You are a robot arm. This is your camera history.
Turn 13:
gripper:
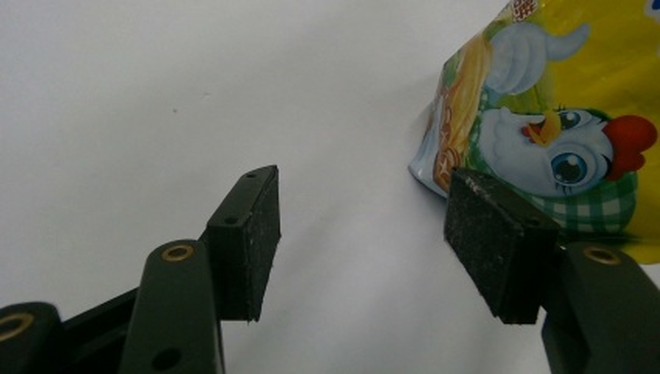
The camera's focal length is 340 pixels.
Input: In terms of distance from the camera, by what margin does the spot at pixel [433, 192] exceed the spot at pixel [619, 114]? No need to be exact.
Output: 9 cm
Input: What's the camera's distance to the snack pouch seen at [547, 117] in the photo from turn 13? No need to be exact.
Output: 10 cm
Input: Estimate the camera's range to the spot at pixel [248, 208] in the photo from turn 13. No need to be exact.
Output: 8 cm
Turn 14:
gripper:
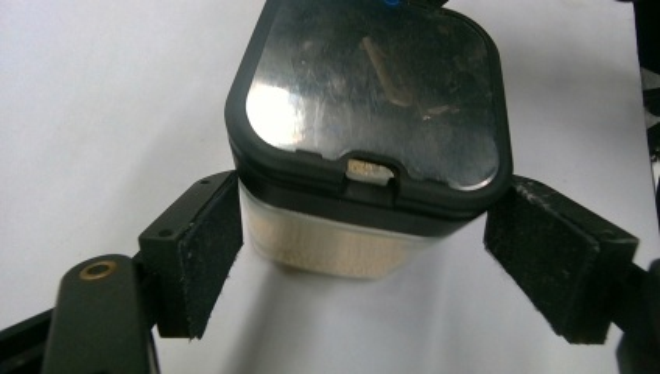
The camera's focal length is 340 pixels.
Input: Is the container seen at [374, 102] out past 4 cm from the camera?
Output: yes
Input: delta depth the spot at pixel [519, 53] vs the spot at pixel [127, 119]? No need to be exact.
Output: 7 cm
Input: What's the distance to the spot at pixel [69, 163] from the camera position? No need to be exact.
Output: 16 cm
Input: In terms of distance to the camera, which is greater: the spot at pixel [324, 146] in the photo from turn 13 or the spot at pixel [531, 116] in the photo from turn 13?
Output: the spot at pixel [324, 146] in the photo from turn 13
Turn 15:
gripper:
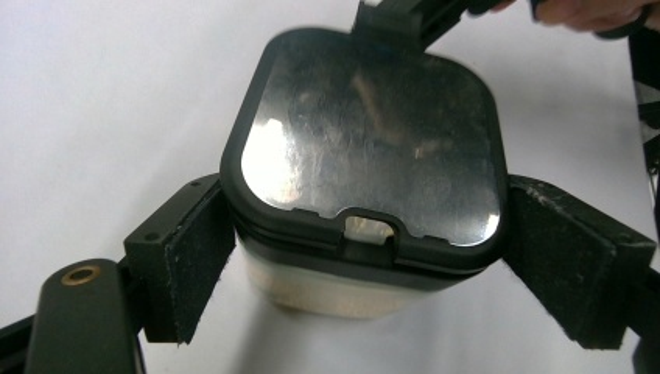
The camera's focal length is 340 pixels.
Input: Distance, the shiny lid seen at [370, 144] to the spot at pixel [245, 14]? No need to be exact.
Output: 20 cm
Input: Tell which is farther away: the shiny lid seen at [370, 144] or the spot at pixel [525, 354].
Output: the spot at pixel [525, 354]
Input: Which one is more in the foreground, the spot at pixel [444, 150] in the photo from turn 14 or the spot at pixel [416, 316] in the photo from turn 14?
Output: the spot at pixel [444, 150] in the photo from turn 14
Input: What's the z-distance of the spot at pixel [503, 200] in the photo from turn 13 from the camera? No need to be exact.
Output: 8 cm
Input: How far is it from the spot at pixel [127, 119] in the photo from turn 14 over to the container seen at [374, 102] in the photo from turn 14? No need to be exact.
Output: 14 cm
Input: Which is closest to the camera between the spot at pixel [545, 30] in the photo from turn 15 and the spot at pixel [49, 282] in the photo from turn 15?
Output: the spot at pixel [49, 282] in the photo from turn 15
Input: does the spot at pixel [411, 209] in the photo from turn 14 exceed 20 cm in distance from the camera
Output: no
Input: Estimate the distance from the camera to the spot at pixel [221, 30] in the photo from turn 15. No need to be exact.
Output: 22 cm
